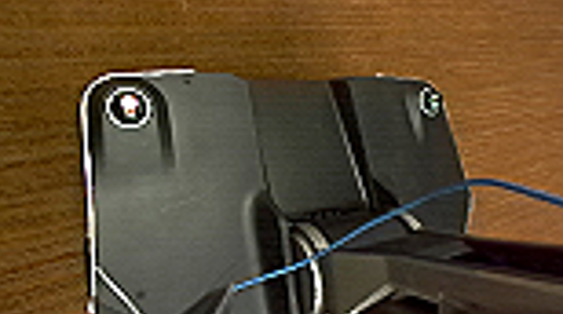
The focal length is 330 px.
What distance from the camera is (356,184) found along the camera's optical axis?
22.83 inches

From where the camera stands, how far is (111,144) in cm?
41.3

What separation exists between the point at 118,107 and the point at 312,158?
0.30 m

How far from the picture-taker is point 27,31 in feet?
2.00

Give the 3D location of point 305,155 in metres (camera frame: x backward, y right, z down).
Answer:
(-0.557, 0.040, -0.003)

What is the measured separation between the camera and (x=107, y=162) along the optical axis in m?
0.41

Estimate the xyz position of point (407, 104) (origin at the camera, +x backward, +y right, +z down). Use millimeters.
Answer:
(-640, 243, -102)

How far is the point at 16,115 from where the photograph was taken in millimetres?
591

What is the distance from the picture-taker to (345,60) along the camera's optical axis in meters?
0.72

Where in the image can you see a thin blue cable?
(524, 191)

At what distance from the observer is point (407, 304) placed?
30.7 cm

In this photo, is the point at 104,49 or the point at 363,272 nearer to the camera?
the point at 363,272

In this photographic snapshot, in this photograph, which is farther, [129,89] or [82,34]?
[82,34]

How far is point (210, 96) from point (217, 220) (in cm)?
17.9

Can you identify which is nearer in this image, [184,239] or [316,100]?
[184,239]

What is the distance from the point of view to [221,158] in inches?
18.28

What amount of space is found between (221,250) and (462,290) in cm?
29.3

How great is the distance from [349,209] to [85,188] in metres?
0.39
